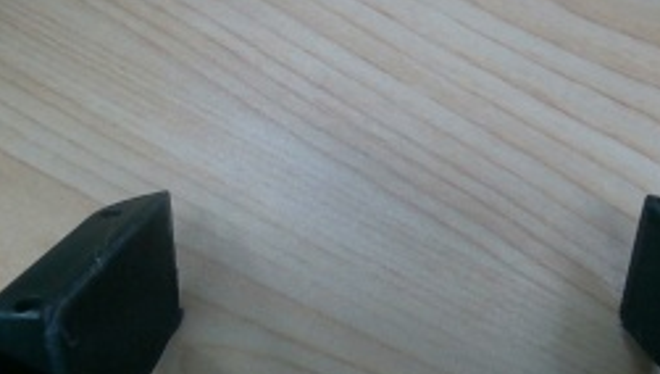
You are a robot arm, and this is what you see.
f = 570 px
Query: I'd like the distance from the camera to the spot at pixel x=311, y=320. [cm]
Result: Maybe 10.0 centimeters.
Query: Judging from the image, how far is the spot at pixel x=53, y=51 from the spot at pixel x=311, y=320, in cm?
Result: 8.7 centimeters
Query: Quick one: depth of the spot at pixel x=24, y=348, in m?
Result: Roughly 0.058 meters.
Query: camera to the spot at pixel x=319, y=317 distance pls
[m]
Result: Close to 0.100 meters.
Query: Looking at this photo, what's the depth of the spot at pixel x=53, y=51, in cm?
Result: Maybe 13.2 centimeters.
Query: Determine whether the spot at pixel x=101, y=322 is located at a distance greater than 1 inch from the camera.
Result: Yes
